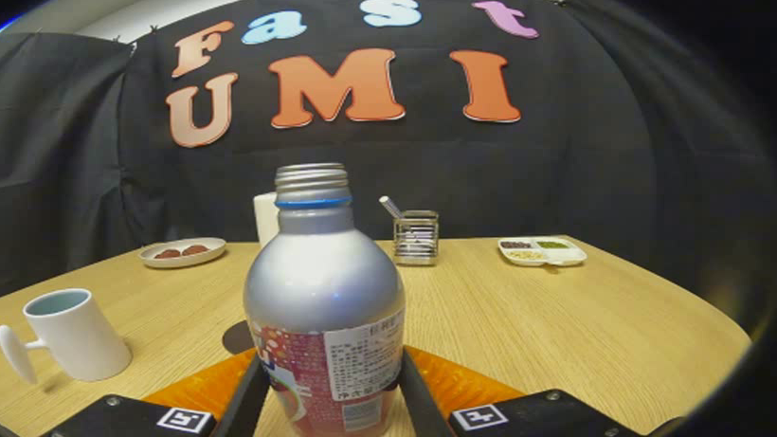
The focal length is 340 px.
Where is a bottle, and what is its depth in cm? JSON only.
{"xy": [325, 318], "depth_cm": 9.7}
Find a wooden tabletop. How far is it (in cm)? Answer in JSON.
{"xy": [562, 327], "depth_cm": 21.6}
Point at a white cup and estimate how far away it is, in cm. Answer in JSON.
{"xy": [74, 334], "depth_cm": 15.4}
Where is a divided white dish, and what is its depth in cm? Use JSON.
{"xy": [543, 250], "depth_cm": 40.8}
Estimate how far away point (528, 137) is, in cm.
57.6
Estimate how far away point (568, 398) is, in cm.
6.9
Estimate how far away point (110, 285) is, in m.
0.418
